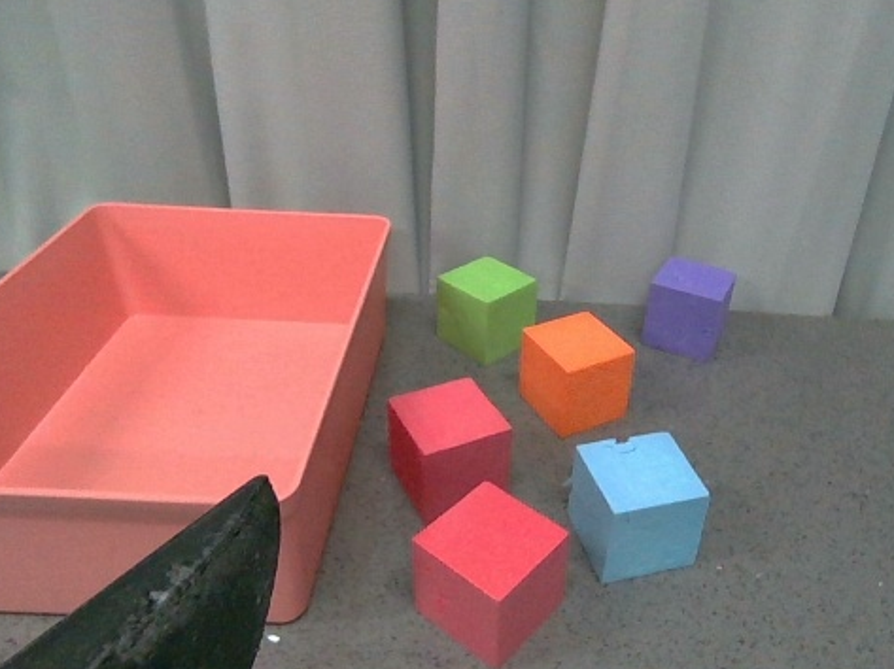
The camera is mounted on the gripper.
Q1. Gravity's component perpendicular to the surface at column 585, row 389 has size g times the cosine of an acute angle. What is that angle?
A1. 90 degrees

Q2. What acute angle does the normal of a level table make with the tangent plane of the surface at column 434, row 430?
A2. 89 degrees

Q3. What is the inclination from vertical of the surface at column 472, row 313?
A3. 1 degree

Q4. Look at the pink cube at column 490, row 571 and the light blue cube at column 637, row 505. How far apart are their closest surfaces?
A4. 3.0 cm

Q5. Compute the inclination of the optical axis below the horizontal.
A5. 31 degrees

